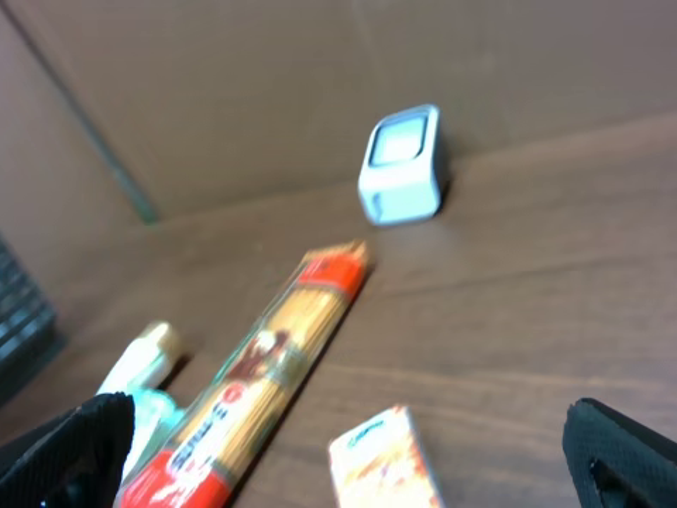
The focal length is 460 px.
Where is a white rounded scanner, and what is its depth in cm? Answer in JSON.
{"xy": [404, 177], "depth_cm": 50.5}
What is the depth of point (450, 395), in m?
0.30
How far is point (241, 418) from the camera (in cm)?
32.4
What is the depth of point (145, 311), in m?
0.63
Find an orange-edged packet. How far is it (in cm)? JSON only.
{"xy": [188, 479], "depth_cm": 29.0}
